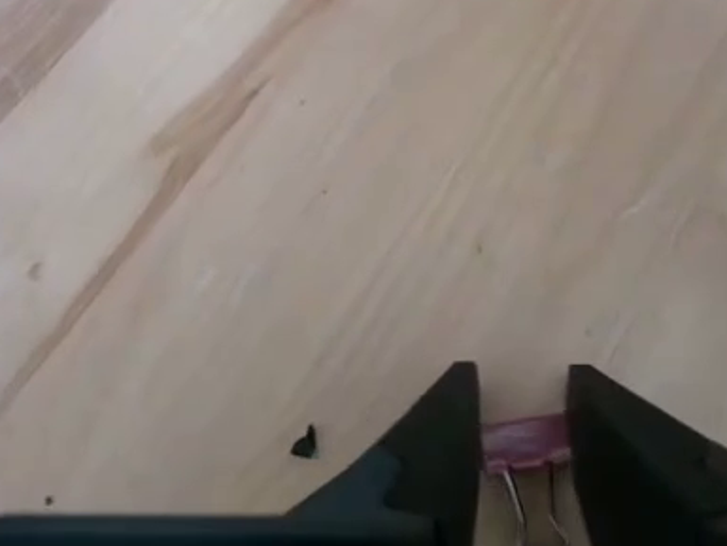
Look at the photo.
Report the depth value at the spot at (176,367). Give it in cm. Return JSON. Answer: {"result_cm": 11.4}
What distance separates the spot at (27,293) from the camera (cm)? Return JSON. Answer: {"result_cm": 12.0}
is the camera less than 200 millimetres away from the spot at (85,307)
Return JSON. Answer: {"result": true}
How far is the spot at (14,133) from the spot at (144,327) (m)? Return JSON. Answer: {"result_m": 0.046}
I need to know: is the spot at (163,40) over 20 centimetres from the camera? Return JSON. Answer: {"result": false}
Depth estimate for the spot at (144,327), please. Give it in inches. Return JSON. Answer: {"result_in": 4.6}
